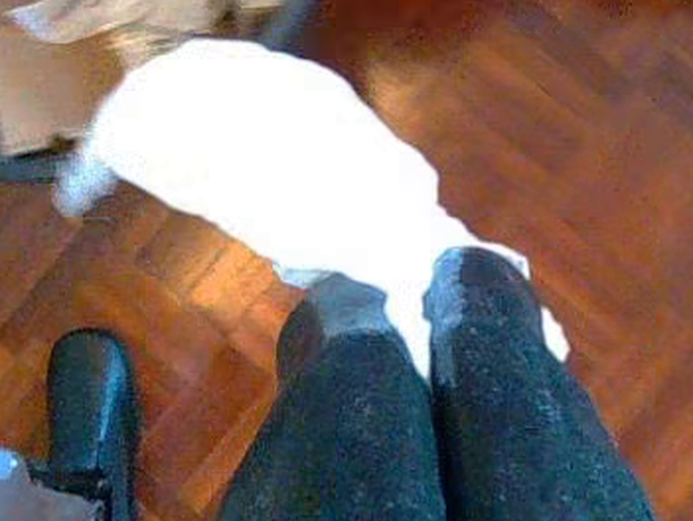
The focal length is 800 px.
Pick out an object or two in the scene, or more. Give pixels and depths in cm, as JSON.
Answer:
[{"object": "white crumpled tissue", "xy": [271, 158], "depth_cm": 8.5}]

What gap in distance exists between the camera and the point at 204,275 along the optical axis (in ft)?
2.16

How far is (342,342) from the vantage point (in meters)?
0.07

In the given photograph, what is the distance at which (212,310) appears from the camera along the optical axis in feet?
2.17

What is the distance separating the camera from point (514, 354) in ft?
0.22

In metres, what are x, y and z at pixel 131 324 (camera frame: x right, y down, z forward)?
(-0.177, 0.053, 0.666)

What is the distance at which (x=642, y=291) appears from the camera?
659 mm

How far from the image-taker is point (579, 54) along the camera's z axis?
65.1 cm

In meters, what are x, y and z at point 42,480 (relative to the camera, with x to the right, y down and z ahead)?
(-0.200, 0.145, 0.535)

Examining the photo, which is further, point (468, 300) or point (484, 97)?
point (484, 97)

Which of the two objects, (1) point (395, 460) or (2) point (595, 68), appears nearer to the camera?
(1) point (395, 460)

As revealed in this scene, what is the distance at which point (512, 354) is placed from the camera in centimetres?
6.8

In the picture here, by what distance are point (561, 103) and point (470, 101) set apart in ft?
0.25

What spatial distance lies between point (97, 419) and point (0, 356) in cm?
11.8

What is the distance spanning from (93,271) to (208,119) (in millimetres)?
610

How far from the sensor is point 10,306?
2.194ft

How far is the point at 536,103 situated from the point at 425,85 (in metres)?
0.09

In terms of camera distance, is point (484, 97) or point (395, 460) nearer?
point (395, 460)
